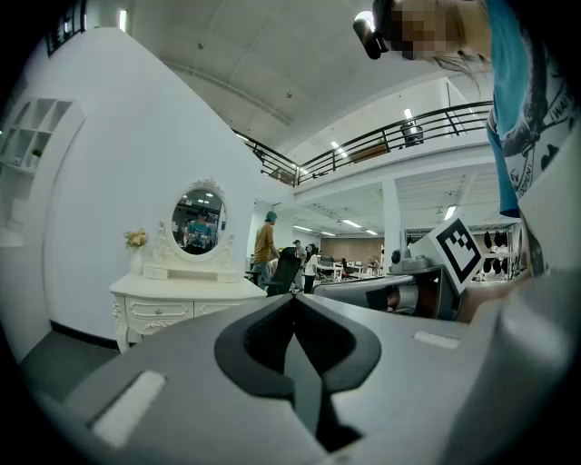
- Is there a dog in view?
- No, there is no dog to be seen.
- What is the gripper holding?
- The gripper doesn't appear to be holding anything.
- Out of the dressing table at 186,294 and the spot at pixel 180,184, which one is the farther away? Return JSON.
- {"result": "spot at pixel 180,184"}
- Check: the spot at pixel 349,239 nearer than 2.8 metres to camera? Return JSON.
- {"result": false}
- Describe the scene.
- This is a wide fisheye view of a large, bright indoor space with white walls and an upper level with dark railings. A white dressing table with an ornate mirror and a vase of flowers stands on the left, and several people are in the background. A person in a blue top is close to the camera on the right, near a black-and-white square marker.
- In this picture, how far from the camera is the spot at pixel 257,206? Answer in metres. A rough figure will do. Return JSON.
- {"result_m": 4.0}
